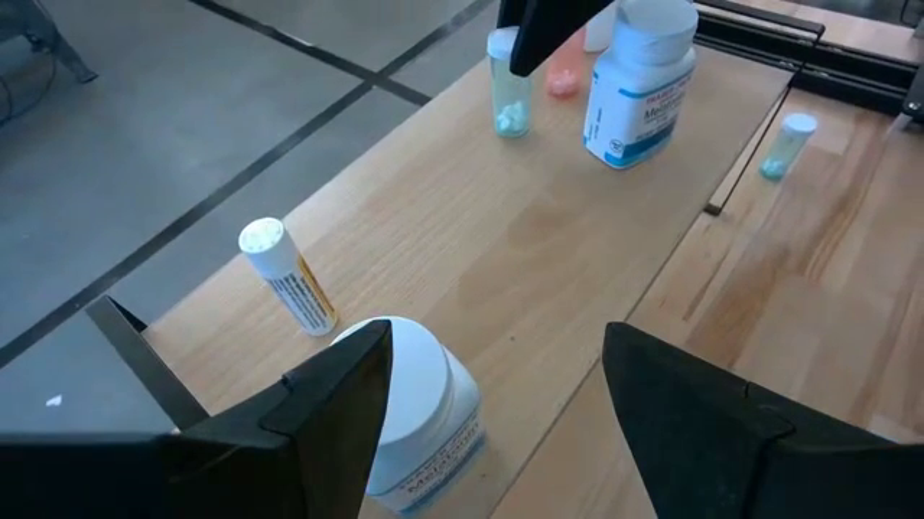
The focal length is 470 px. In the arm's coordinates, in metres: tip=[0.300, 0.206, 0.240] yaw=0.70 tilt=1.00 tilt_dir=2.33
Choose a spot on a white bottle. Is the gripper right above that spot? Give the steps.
White bottle: pixel (420, 420)
Spot straight below the gripper: (515, 463)
Offset right in the picture ≈ -0.025 m
Offset up in the picture ≈ -0.009 m, ignoring height (the point only appears above the landing spot because of the viewpoint)
Picture right, in the arm's axes = (cos(yaw), sin(yaw)) = (cos(0.70), sin(0.70)) = (0.765, 0.644)
Picture up, in the arm's axes = (-sin(yaw), cos(yaw)) = (-0.644, 0.765)
Move = offset right * picture right + offset up * picture up = -0.025 * (0.765, 0.644) + (-0.009) * (-0.644, 0.765) = (-0.013, -0.023) m
New position = tip + move = (0.300, 0.206) + (-0.013, -0.023) = (0.287, 0.183) m
Distance to move = sqrt((-0.013)^2 + (-0.023)^2) = 0.026 m
Lined up (within 0.02 m)? 0.026 >= 0.02, so no
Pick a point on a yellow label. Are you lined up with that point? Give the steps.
Yellow label: pixel (314, 286)
Spot straight below the gripper: (515, 463)
Offset right in the picture ≈ -0.085 m
Offset up in the picture ≈ 0.068 m
Picture right, in the arm's axes = (cos(yaw), sin(yaw)) = (cos(0.70), sin(0.70)) = (0.765, 0.644)
Picture up, in the arm's axes = (-sin(yaw), cos(yaw)) = (-0.644, 0.765)
Move = offset right * picture right + offset up * picture up = -0.085 * (0.765, 0.644) + 0.068 * (-0.644, 0.765) = (-0.109, -0.003) m
New position = tip + move = (0.300, 0.206) + (-0.109, -0.003) = (0.191, 0.203) m
Distance to move = sqrt((-0.109)^2 + (-0.003)^2) = 0.109 m
Lined up (within 0.02 m)? 0.109 >= 0.02, so no
